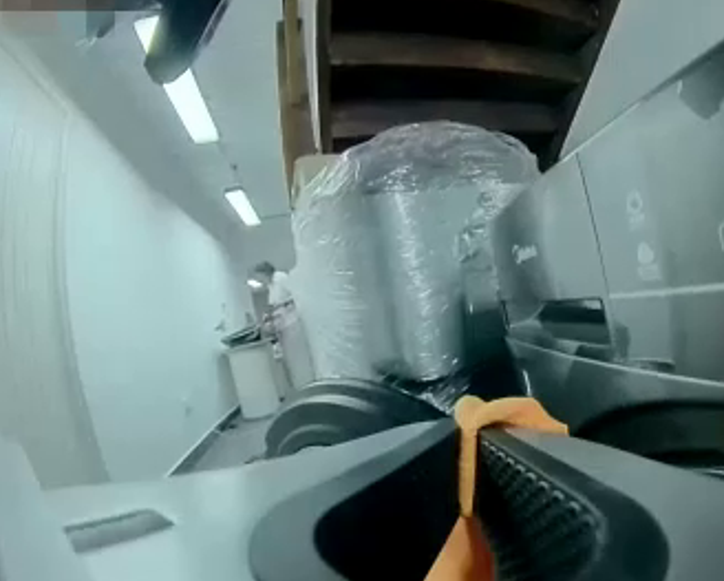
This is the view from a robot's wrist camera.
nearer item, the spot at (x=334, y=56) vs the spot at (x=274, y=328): the spot at (x=334, y=56)
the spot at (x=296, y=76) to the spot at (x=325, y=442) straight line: 1571 mm
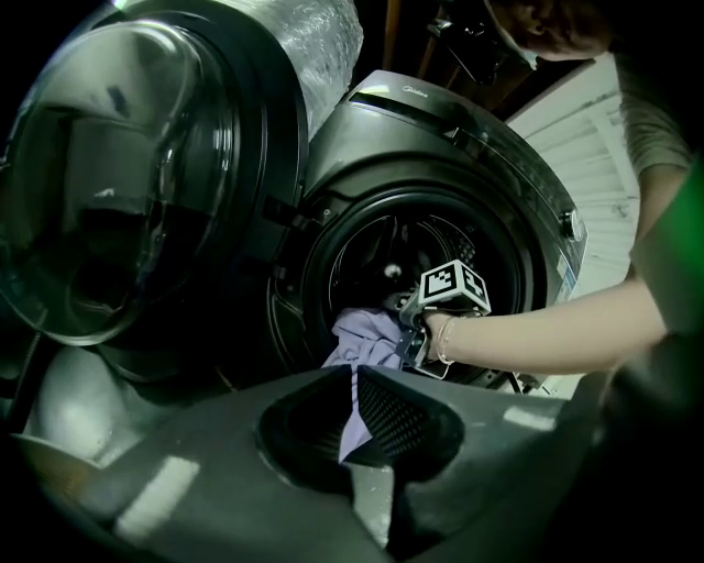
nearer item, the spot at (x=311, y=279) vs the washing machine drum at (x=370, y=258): the spot at (x=311, y=279)
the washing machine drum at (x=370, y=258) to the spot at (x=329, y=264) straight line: 428 mm
